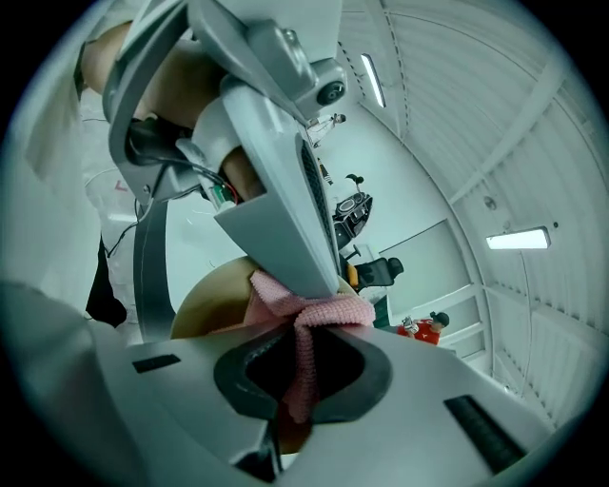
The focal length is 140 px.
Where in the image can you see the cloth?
(313,310)

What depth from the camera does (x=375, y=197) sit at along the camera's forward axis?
122.46 inches

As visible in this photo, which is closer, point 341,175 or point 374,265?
point 374,265

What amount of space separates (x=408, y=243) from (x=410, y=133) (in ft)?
8.185

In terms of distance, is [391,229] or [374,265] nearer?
[374,265]

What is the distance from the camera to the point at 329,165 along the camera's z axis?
3.645 m

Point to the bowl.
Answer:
(210, 296)

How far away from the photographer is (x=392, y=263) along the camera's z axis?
6.388ft

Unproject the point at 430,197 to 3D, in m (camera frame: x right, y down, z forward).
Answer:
(2.656, -1.006, 2.484)

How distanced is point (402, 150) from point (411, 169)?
526 mm

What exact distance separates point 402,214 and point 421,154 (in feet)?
4.682

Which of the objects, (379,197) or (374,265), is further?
(379,197)

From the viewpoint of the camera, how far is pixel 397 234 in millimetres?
2911

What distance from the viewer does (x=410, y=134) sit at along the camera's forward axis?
2.340 metres

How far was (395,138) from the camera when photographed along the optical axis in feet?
8.910

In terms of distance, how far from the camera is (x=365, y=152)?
3.117 m

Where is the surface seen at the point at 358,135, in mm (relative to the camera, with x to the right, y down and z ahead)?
(1316, -2856, 3152)

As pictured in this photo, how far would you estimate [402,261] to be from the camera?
9.595 ft

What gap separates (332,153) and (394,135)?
1.682 m
